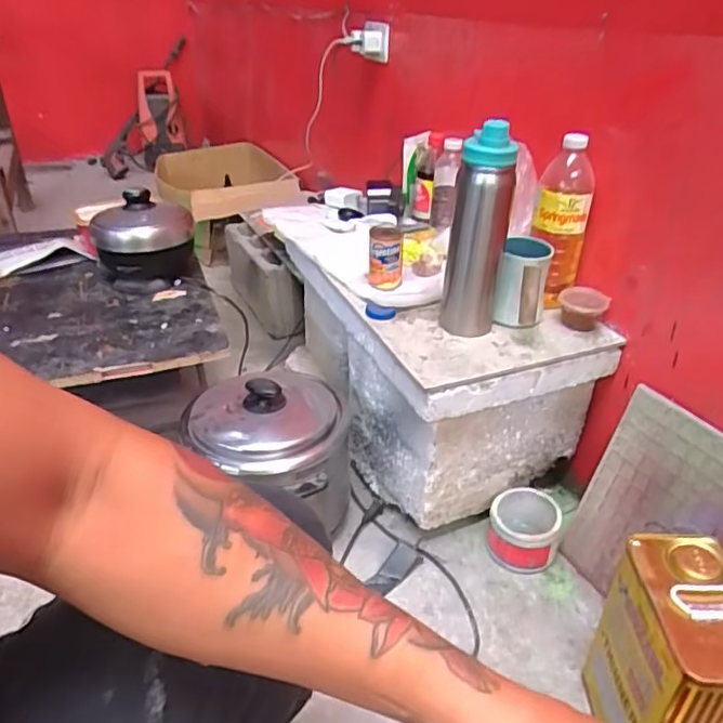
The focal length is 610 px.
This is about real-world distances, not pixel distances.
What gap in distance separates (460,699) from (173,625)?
13.8 centimetres

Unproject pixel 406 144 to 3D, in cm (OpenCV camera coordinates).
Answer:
(8.7, -42.2, 118.5)

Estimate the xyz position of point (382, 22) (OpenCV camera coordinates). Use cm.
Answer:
(4.3, -68.7, 123.4)

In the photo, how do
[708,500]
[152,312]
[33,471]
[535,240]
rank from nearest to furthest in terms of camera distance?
[33,471]
[708,500]
[535,240]
[152,312]

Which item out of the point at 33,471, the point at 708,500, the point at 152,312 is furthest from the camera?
the point at 152,312

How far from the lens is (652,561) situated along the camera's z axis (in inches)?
25.34

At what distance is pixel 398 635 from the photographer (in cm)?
29.5

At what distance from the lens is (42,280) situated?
1.100 meters

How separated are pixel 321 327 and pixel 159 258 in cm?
33.6

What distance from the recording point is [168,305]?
1048 millimetres

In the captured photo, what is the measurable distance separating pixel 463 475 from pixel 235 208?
1.217m

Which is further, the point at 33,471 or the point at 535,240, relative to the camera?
the point at 535,240

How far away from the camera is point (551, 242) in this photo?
0.885 m

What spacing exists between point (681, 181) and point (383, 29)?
714 millimetres

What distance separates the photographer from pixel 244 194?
5.967 feet

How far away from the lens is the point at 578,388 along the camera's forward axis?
908 millimetres

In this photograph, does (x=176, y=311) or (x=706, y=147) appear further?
(x=176, y=311)

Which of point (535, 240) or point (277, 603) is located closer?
point (277, 603)

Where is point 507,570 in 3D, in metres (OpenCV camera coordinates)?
(0.220, 0.316, 0.921)

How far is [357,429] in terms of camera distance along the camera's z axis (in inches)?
42.43

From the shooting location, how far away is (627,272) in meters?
0.865

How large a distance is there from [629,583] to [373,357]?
447 millimetres

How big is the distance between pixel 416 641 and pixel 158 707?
0.168 m
